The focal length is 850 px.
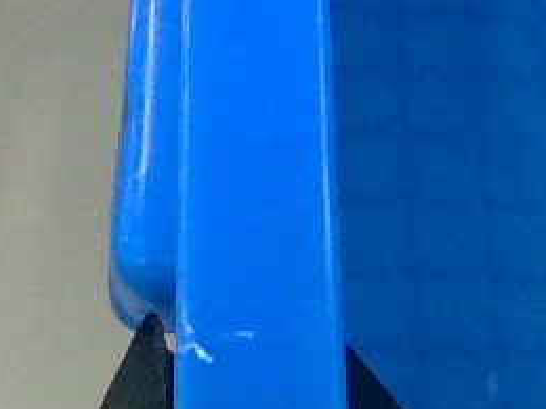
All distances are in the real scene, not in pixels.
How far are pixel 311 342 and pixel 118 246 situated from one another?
2.2cm

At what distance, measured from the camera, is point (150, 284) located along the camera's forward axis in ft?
0.273

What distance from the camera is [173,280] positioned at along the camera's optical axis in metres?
0.082

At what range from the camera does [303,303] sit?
7.6 cm

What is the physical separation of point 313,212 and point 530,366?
0.598ft

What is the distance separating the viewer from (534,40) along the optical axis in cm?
27.6

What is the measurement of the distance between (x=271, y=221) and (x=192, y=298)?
10 millimetres

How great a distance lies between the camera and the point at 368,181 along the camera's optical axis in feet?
0.838

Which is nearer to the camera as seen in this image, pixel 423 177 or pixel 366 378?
pixel 366 378

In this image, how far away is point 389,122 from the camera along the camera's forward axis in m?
0.262

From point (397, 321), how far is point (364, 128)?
0.058 meters

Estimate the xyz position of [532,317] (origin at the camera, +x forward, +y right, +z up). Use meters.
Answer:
(0.249, 0.070, -0.031)

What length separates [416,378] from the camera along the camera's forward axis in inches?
9.37

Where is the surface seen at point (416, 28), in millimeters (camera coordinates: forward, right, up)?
(272, 44, 56)

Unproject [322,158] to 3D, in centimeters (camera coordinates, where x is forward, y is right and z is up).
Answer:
(8.0, 0.4, 0.4)

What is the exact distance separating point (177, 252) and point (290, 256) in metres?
0.011

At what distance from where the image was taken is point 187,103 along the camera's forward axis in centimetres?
8.1

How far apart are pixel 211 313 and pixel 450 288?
0.181m

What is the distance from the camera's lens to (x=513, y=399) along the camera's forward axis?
240mm
